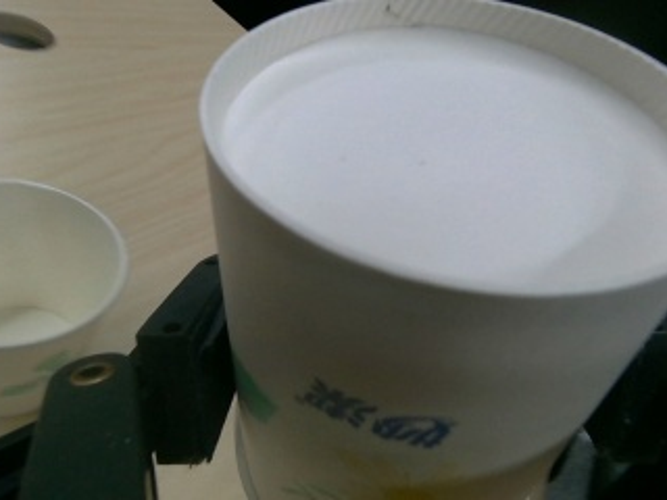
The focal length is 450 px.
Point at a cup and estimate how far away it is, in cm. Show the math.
Position in the image: (15, 259)
Edges: (15, 180), (15, 413)
Size in the image = 413 - 180 = 233 px
True size ~ 9.6 cm
Distance = focal length * true size / size in the image = 450 * 9.6 / 233 = 18.5 cm
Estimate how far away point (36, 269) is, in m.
0.203
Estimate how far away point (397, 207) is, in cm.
5.8
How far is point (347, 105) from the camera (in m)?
0.069
